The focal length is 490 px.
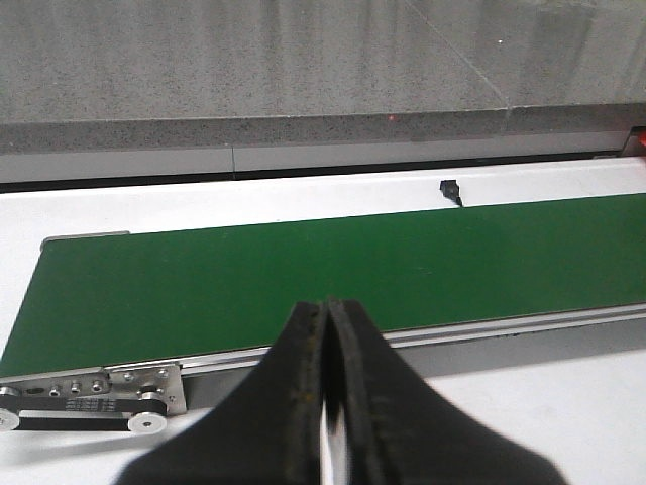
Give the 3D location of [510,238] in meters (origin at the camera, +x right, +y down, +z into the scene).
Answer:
(0.184, 0.019, 0.492)

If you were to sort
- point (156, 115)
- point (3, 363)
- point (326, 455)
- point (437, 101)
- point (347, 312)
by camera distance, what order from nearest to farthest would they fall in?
point (347, 312) < point (326, 455) < point (3, 363) < point (156, 115) < point (437, 101)

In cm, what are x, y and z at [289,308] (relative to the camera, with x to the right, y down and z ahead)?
(-2.9, 7.4, 41.5)

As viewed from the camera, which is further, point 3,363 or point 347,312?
point 3,363

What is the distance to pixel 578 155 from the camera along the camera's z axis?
0.75 m

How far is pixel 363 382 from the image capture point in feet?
0.25

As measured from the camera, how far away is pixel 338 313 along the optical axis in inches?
4.18

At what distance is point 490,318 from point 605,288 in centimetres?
11.6

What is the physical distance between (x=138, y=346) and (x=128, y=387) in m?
0.03

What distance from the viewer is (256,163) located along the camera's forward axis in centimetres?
67.6

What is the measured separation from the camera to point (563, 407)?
430mm

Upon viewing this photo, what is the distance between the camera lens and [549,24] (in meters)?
0.96

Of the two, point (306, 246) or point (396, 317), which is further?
point (306, 246)

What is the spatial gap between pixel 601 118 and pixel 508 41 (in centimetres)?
24.7

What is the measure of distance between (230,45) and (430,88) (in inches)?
13.07

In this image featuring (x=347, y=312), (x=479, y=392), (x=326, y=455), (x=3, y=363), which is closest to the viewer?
(x=347, y=312)

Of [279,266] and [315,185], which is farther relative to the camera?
[315,185]

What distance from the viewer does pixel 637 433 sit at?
0.41m

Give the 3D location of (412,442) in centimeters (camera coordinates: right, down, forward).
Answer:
(1.1, 2.7, 6.1)

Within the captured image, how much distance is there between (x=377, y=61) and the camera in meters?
0.78

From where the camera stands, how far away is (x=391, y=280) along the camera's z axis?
1.457 ft

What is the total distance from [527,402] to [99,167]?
55.7cm

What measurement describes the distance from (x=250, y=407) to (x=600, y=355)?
0.50 metres
